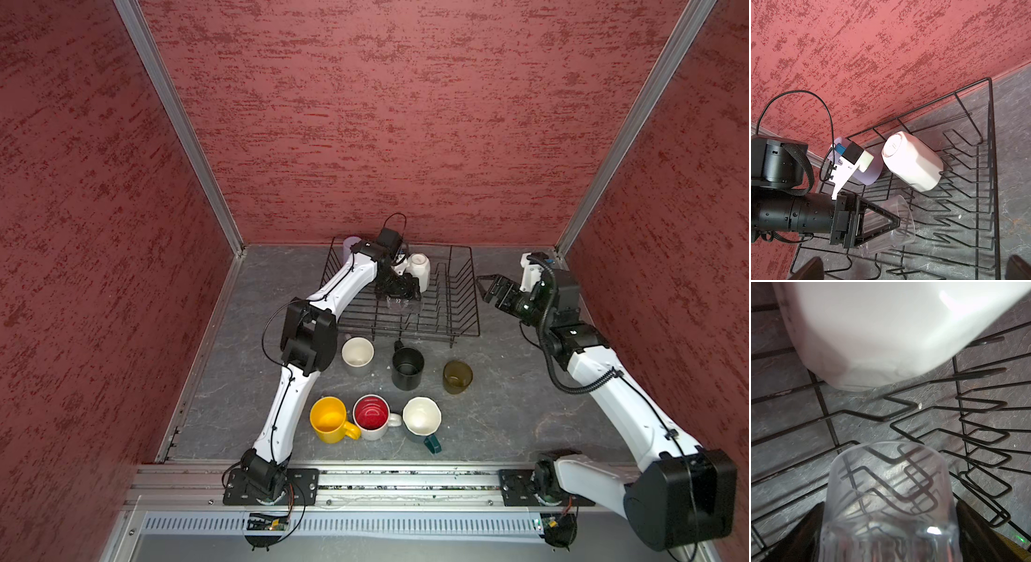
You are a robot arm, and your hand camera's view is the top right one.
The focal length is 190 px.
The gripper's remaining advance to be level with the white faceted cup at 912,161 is 8.9 in.
